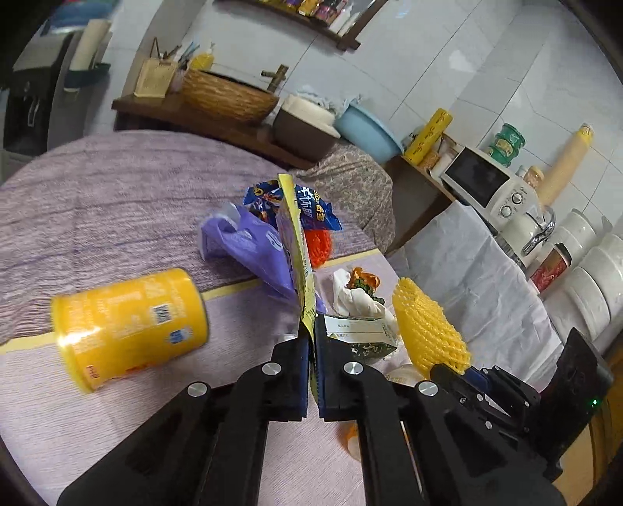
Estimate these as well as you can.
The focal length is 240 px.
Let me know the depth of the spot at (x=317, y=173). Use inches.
Depth: 32.2 inches.
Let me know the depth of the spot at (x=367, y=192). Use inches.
Depth: 36.3 inches.
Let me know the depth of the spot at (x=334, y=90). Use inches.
Depth: 39.1 inches.
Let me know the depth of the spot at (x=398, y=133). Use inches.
Depth: 47.4 inches.
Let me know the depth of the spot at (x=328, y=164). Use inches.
Depth: 32.2 inches.
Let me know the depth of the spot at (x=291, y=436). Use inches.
Depth: 6.8 inches.
